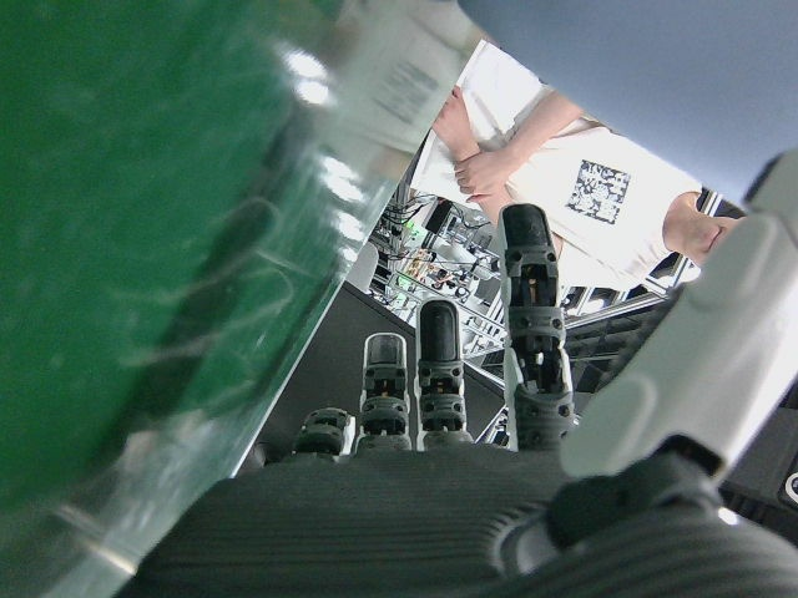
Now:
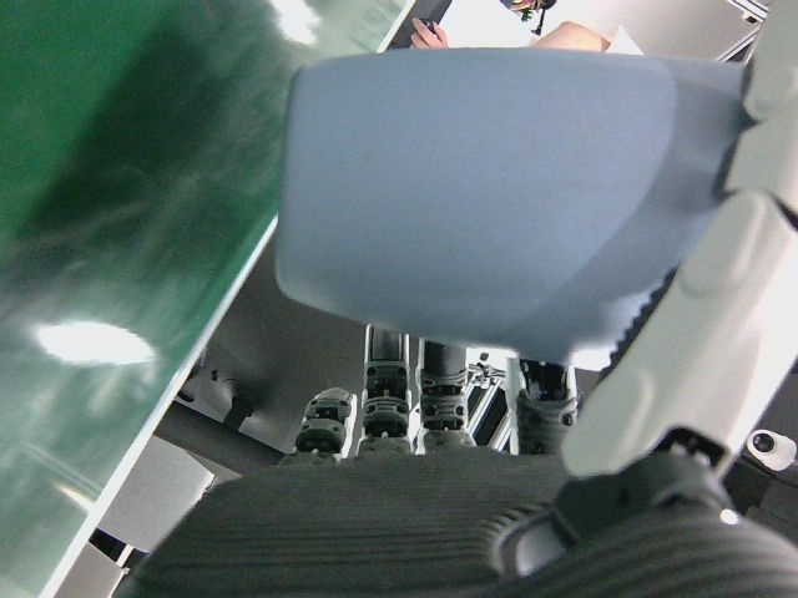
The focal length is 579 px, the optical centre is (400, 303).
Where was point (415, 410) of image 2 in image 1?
hidden
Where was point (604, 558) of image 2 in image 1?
on the gripper
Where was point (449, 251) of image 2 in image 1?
hidden
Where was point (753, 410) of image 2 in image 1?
on the gripper
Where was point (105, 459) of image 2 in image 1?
hidden
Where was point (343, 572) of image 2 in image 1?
on the gripper
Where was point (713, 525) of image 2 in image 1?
on the gripper
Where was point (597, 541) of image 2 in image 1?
on the gripper
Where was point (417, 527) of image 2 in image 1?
on the gripper
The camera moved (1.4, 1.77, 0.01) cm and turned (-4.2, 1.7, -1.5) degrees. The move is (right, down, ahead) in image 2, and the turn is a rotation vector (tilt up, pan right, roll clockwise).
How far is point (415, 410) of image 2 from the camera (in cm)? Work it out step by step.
In image 1: hidden, so can't triangulate
Depth ~ 22.5 cm
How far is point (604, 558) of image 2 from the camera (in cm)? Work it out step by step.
In image 1: it moves with the camera, so can't triangulate
Depth ~ 7.0 cm
